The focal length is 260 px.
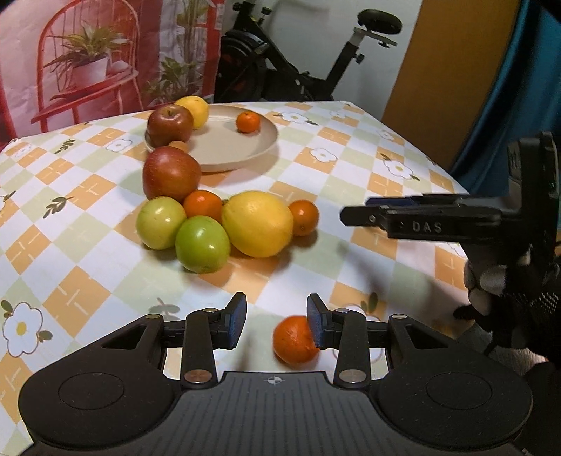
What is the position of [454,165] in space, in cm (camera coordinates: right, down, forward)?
(65.9, -26.4, 77.0)

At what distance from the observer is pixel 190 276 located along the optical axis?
0.219m

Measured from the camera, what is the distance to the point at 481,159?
0.674m

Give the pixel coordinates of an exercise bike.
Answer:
(315, 87)

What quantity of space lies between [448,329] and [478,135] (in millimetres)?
809

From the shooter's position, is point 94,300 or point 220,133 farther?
point 220,133

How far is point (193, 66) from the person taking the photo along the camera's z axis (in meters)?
0.996

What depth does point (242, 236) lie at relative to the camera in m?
0.211

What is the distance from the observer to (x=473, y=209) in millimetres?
141

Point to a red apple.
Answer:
(170, 123)

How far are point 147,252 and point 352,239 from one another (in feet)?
0.694

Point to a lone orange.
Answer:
(293,342)

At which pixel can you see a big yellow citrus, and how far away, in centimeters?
[258, 223], 20.7 centimeters

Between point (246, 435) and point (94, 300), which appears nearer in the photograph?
point (246, 435)

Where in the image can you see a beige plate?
[238,154]

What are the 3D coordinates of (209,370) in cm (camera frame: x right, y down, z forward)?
(-1.8, 3.7, 6.4)

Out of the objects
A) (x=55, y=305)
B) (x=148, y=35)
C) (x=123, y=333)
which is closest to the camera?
(x=123, y=333)

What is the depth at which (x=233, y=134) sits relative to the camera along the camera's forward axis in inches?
15.16

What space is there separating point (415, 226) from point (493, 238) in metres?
0.058

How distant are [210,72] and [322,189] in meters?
1.181

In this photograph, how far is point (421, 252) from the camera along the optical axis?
0.927ft

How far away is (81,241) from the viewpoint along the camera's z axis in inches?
8.55

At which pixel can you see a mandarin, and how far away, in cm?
(248,121), 37.6 cm
